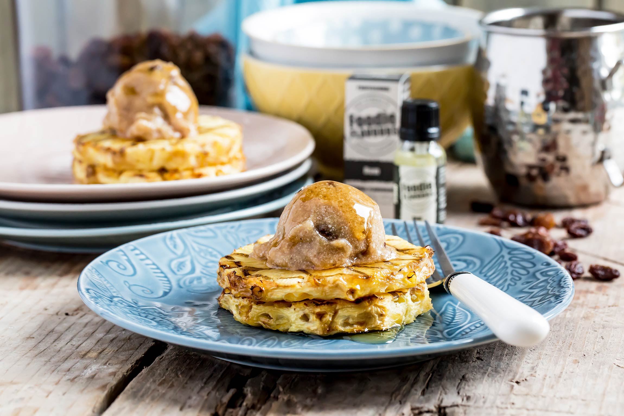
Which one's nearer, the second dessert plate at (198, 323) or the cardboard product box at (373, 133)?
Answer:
the second dessert plate
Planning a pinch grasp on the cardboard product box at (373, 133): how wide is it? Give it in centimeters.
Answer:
3.3 centimeters
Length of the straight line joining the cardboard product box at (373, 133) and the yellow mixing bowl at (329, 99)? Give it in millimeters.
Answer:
70 millimeters
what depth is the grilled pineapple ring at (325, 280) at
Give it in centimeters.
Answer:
43.4 centimeters
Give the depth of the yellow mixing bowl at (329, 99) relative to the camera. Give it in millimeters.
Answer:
720 millimeters
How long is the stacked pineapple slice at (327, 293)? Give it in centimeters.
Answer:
8.6 centimeters
